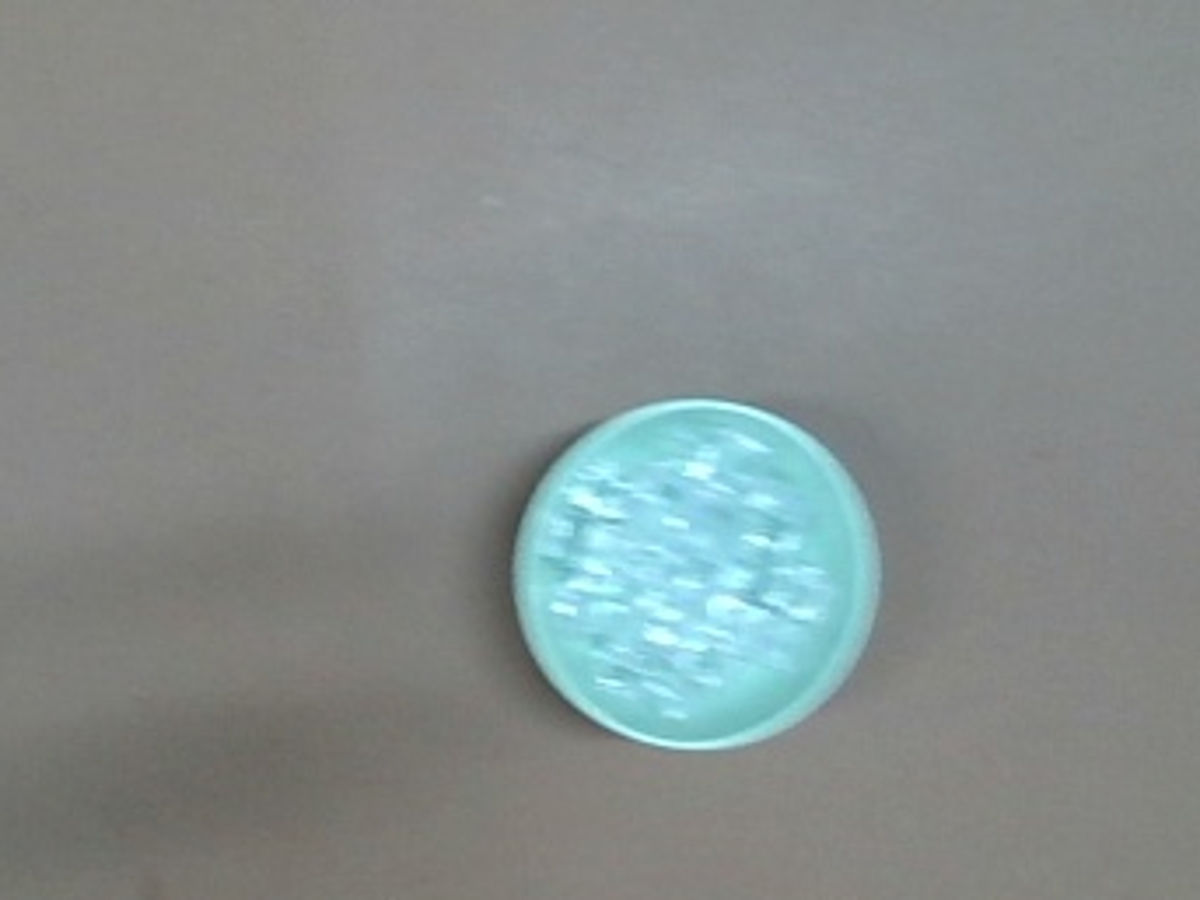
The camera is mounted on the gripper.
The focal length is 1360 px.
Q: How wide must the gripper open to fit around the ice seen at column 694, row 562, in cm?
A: Approx. 10.3 centimetres
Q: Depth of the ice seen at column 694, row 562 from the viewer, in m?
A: Approx. 0.542 metres
